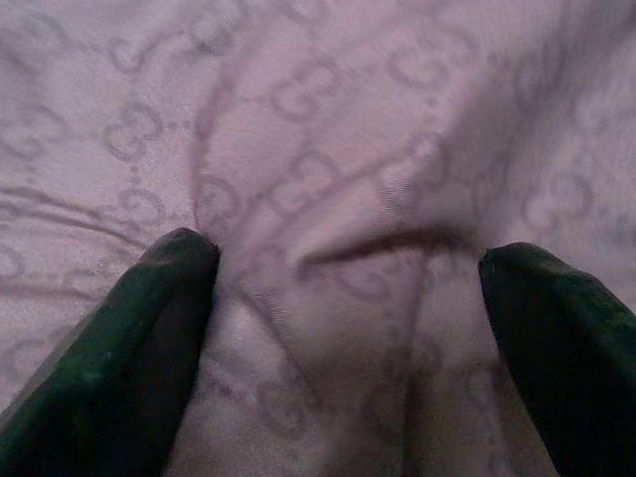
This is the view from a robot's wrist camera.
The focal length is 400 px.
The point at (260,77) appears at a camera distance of 9.1 centimetres.
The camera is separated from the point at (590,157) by 10.5 centimetres.
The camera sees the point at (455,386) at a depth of 9.0 centimetres.
